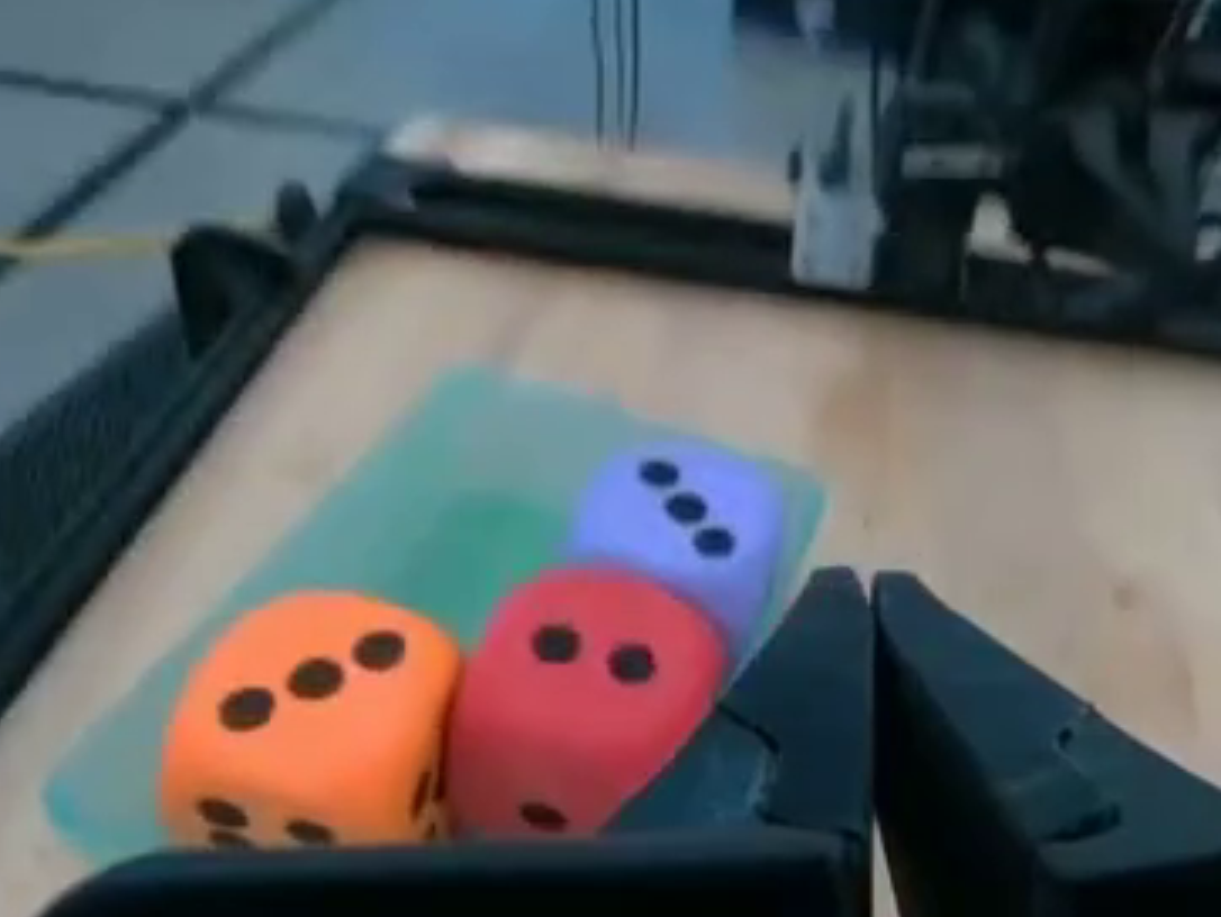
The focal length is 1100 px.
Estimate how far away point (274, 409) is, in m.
0.566
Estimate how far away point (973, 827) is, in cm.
7.0
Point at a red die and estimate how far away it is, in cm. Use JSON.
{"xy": [595, 672], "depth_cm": 36.2}
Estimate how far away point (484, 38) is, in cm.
318.5
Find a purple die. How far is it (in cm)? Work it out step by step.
Location: (683, 507)
Edges: (598, 473), (770, 574)
Apparent size = √((770 - 598)² + (574 - 473)²) = 199 px
Physical size ≈ 8.0 cm
Depth = focal length × physical size / apparent size = 1100 × 8.0 / 199 = 44.2 cm
